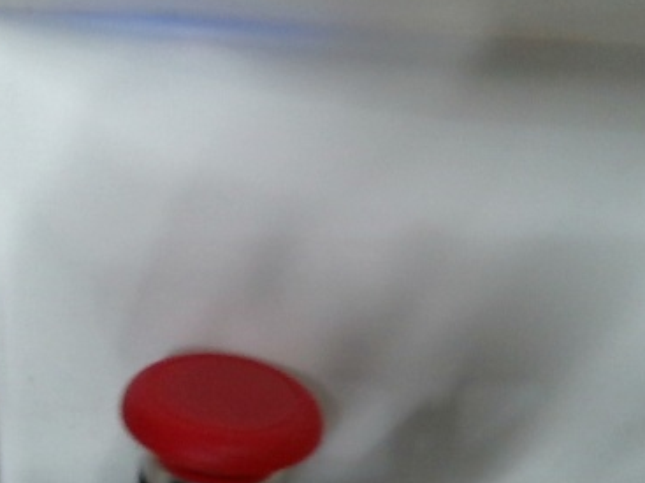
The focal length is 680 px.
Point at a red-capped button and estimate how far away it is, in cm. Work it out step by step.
Pixel: (225, 418)
Opposite edges: (125, 420), (320, 420)
Span in pixels = 320 - 125 = 195 px
Physical span ≈ 3.8 cm
Distance from the camera = focal length · physical span / span in pixels = 680 · 3.8 / 195 = 13.3 cm
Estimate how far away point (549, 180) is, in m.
0.13
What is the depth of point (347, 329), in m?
0.15
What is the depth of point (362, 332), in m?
0.15
